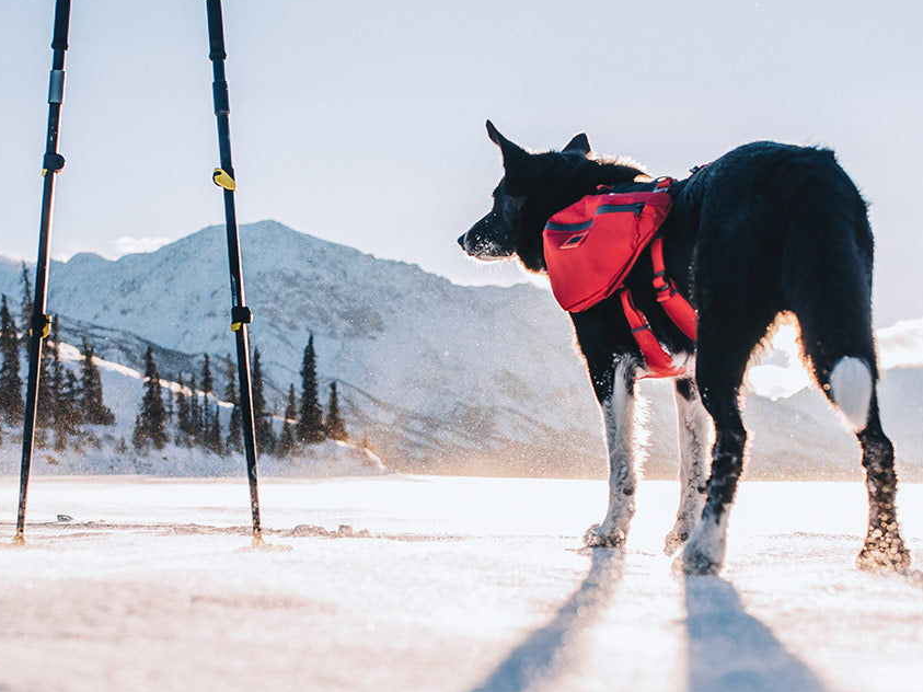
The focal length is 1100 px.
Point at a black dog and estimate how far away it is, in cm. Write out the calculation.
Position in the image: (737, 299)
Opposite edges: (583, 138), (891, 565)
Apparent span = sqrt((891 - 583)^2 + (565 - 138)^2) = 526 px
Real span: about 62.9 cm
Depth = focal length * real span / apparent span = 1100 * 62.9 / 526 = 131.5 cm
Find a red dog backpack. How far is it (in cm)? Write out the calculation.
Position in the image: (611, 258)
Opposite edges: (588, 197), (672, 376)
Apparent span = sqrt((672 - 588)^2 + (376 - 197)^2) = 198 px
Real span: about 28.2 cm
Depth = focal length * real span / apparent span = 1100 * 28.2 / 198 = 156.7 cm
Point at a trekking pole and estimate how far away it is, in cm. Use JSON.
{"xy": [55, 160], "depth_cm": 189.9}
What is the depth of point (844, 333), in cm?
118.4
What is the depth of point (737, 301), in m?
1.308
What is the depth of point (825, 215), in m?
1.242
